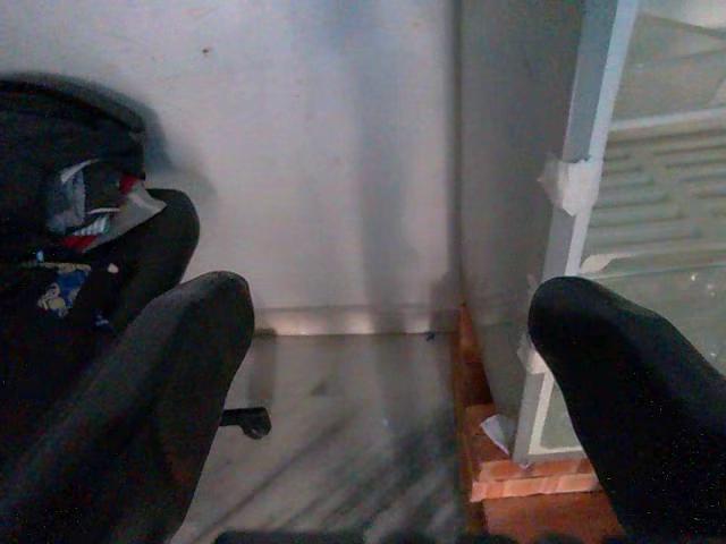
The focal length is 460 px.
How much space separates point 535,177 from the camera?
1.313ft

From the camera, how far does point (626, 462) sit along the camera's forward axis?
7.0 centimetres

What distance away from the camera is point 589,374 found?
0.080 metres

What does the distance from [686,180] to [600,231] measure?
0.157m

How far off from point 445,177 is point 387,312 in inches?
14.59

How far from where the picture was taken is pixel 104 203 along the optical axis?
2.284ft

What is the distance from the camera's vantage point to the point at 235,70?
0.762 m

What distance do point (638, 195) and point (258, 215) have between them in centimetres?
67.1

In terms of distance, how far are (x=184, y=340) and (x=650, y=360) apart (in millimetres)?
68

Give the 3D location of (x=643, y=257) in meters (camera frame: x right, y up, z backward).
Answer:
(0.300, 0.015, -0.497)

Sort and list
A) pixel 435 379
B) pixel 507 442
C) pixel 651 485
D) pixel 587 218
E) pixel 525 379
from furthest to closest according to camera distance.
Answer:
pixel 435 379, pixel 507 442, pixel 525 379, pixel 587 218, pixel 651 485

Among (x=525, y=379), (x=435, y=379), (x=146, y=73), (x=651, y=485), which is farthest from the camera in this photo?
(x=435, y=379)

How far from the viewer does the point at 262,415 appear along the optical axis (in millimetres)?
923

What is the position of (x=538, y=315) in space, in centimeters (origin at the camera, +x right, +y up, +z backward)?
(3.6, -0.9, -9.7)

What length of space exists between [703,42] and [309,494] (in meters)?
0.928

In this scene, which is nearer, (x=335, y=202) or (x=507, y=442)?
(x=507, y=442)

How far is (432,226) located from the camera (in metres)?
0.919

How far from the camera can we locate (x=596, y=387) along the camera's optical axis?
7.8cm

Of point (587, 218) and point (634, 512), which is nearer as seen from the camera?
point (634, 512)

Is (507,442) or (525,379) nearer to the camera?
(525,379)

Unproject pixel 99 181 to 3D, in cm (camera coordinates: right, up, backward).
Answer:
(-40.2, 13.5, -69.6)

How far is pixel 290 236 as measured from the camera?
0.970 m

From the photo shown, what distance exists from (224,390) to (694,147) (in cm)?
74.9
